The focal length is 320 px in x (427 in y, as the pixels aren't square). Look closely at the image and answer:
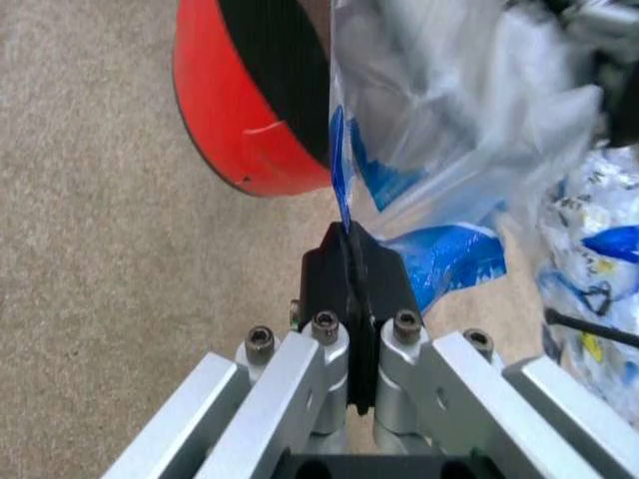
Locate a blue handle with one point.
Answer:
(339,185)

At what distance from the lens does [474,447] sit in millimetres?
67

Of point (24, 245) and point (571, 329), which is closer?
point (24, 245)

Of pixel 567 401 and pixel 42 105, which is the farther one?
pixel 42 105

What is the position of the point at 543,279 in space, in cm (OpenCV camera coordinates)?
(55.5, 6.7, 80.3)

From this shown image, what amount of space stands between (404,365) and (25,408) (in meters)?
0.359

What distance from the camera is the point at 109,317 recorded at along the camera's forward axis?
335 millimetres

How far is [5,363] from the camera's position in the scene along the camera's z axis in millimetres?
285

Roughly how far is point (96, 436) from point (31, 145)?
239 millimetres

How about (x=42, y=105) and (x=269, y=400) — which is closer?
(x=269, y=400)

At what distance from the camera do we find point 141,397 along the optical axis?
0.333 m

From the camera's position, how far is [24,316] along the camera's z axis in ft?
0.983

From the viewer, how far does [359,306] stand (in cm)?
10.5

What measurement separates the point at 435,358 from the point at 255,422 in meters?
0.043

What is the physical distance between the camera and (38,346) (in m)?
0.299

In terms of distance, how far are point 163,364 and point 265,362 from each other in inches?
12.37

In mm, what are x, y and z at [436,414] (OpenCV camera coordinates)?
(28, 31, 78)

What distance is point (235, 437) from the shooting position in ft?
0.198
